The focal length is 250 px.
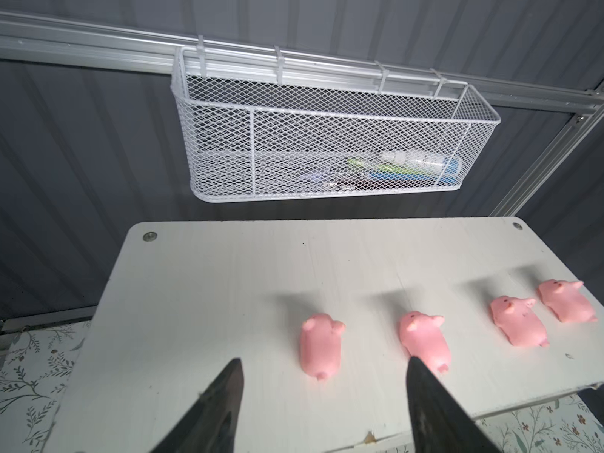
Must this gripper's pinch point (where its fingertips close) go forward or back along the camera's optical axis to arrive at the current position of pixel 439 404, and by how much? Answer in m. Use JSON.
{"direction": "back", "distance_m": 0.027}

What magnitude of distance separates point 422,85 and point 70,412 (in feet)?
1.574

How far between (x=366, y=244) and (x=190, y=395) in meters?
0.201

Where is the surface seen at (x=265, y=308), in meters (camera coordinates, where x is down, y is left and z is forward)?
(0.066, 0.030, 0.224)

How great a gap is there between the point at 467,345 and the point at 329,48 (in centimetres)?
35.7

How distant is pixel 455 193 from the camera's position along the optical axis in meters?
0.607

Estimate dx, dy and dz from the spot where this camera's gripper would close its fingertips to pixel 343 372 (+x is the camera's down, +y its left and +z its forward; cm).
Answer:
(5.5, -2.5, 10.1)

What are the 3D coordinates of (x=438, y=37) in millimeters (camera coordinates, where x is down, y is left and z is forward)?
(-251, -196, 345)

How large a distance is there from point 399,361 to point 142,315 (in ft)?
0.683

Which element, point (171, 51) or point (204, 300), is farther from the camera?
point (171, 51)

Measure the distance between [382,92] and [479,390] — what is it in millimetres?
344

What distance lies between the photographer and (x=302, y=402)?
0.180m

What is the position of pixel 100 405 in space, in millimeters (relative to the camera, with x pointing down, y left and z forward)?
(105, 125, 172)

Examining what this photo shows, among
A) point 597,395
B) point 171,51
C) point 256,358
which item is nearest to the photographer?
point 256,358

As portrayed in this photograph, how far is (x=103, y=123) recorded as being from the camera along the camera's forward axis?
1.134 ft

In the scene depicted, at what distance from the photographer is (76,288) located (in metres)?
0.541

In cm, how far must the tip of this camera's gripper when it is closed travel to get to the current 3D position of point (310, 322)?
9.9

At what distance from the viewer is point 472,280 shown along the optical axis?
26.5 centimetres

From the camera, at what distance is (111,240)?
477 millimetres

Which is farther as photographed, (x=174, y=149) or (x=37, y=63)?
(x=174, y=149)

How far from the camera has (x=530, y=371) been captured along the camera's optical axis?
0.205 m

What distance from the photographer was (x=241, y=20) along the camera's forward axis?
0.974ft

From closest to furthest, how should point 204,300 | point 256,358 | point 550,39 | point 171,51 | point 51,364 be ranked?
point 256,358
point 204,300
point 171,51
point 550,39
point 51,364

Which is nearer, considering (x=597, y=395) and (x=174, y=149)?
(x=174, y=149)

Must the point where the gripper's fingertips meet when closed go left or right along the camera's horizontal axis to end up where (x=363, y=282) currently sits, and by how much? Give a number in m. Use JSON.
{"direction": "right", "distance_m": 0.055}

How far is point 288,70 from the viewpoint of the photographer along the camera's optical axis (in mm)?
320
